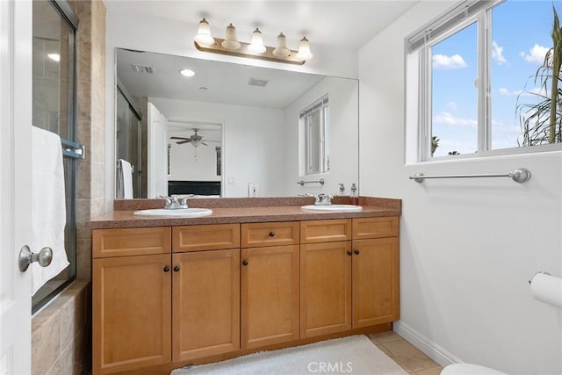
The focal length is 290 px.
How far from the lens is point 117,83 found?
6.55ft

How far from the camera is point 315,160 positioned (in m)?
2.54

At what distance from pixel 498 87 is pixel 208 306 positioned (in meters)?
1.97

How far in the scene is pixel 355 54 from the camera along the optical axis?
8.36ft

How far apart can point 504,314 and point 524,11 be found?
147 cm

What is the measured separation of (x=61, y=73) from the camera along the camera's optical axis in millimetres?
1526

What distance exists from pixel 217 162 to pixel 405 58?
1559 millimetres

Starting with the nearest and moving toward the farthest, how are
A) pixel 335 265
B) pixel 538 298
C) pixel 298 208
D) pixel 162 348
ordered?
pixel 538 298, pixel 162 348, pixel 335 265, pixel 298 208

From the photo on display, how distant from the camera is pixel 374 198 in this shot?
2.34 meters

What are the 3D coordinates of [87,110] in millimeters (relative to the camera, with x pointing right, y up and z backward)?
(-1107, 442, -1653)

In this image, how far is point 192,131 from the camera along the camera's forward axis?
2.22 metres

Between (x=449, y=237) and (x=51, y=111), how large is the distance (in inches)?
88.4

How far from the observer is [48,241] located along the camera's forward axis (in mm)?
1212

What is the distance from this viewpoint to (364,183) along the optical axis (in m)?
2.47

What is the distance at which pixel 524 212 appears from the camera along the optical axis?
1.31m

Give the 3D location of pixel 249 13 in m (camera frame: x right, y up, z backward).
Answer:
(-0.22, 1.21, -2.01)

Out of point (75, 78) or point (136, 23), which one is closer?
point (75, 78)

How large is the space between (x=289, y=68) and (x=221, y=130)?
2.48ft

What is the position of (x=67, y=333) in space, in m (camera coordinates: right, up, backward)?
(-1.02, -0.69, -1.38)

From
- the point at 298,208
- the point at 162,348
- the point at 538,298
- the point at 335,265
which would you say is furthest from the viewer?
the point at 298,208

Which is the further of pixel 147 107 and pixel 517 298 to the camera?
pixel 147 107

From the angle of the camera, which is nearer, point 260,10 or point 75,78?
point 75,78

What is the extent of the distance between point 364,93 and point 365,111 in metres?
0.15
